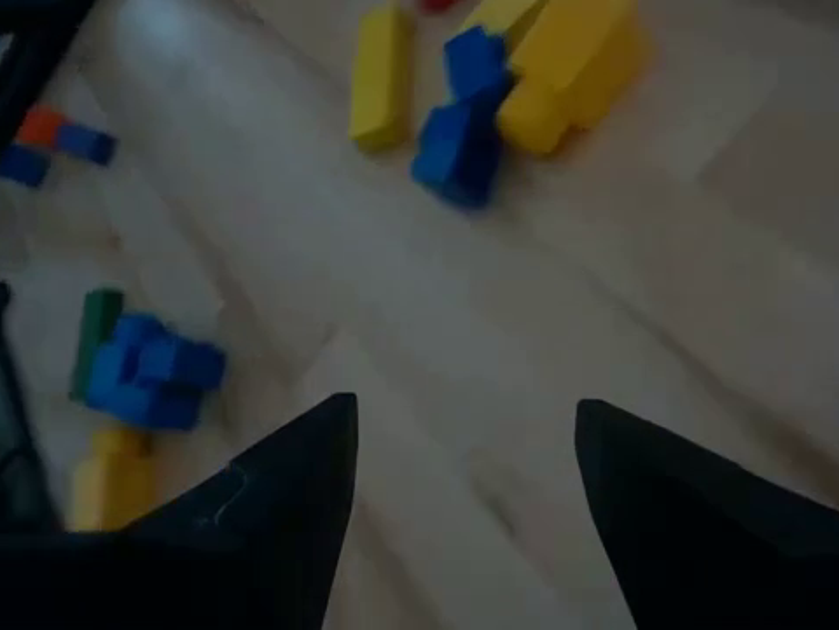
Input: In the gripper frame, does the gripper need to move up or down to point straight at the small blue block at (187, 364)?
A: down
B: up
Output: A
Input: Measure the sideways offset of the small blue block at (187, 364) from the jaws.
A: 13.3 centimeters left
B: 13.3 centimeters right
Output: A
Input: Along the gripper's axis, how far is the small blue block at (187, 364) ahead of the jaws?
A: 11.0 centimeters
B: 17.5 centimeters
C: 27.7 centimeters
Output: B
